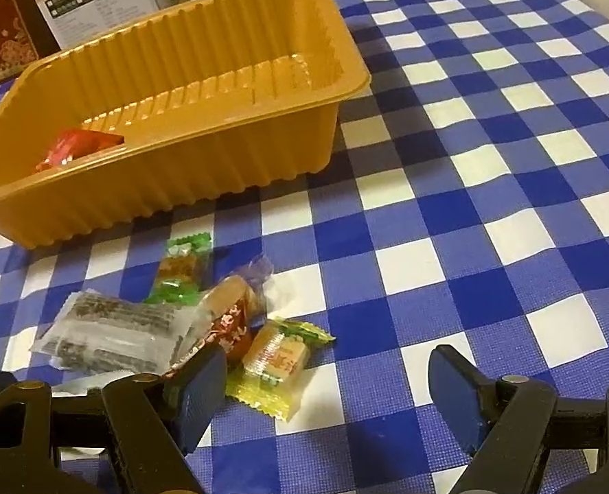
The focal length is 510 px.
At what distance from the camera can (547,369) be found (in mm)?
181

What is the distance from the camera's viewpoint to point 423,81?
1.108 feet

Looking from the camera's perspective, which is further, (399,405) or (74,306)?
(74,306)

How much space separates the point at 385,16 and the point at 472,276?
0.296 m

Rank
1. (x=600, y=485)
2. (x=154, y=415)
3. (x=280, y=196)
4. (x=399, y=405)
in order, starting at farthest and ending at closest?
1. (x=280, y=196)
2. (x=399, y=405)
3. (x=154, y=415)
4. (x=600, y=485)

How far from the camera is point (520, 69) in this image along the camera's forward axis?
323mm

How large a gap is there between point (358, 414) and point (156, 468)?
136 millimetres

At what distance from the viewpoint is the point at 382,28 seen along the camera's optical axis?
407 mm

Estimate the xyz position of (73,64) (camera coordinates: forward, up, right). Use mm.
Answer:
(394, 156, -202)

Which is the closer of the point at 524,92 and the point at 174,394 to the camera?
the point at 174,394

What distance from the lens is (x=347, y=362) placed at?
0.683 feet

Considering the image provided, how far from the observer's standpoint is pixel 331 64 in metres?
0.279

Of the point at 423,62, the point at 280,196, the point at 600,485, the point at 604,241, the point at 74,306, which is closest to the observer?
the point at 600,485

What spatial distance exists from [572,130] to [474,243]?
0.363 ft

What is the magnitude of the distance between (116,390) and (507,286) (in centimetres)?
17.5

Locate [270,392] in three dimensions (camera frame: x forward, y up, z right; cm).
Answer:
(20.0, -5.8, -1.4)

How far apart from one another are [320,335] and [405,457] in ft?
0.210

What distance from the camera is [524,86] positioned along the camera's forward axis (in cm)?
30.9

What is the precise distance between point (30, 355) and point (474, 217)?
248 millimetres

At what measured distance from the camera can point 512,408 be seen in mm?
80

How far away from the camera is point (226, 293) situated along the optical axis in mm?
229

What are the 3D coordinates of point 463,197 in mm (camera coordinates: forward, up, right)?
(256, 25, 82)

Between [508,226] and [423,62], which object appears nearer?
[508,226]
